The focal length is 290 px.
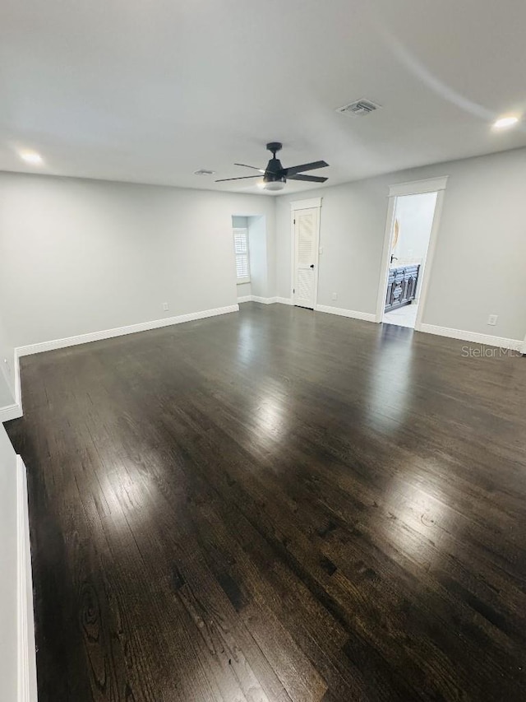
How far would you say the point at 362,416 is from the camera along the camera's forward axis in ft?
8.63

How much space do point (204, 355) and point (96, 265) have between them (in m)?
2.44

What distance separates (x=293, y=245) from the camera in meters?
6.61

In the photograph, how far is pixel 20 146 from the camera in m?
2.89

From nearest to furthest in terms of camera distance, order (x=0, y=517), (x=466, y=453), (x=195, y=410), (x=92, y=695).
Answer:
(x=92, y=695), (x=0, y=517), (x=466, y=453), (x=195, y=410)

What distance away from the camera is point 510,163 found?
3.63 m

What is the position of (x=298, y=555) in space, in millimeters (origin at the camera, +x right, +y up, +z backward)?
(184, -1052, -1483)

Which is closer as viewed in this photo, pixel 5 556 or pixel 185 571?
pixel 5 556

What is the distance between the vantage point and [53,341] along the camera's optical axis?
15.0 feet

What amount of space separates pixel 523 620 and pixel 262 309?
19.7ft

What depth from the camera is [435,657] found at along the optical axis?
1.11 m

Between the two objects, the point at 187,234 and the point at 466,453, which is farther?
the point at 187,234

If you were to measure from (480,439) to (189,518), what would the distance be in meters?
2.27

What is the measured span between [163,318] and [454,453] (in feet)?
16.7

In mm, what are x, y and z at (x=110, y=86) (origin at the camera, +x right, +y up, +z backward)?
(-1007, 1742, -1906)

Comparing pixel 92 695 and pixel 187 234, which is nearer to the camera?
pixel 92 695

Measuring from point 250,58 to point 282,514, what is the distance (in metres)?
2.67

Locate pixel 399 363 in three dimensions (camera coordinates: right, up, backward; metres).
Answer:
(1.75, -0.16, -3.72)

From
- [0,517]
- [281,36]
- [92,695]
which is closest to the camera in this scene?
[92,695]

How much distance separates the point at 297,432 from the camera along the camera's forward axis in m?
2.44

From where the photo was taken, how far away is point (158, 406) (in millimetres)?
2871

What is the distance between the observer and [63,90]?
6.32 feet

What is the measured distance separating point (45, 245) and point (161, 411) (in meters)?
3.42
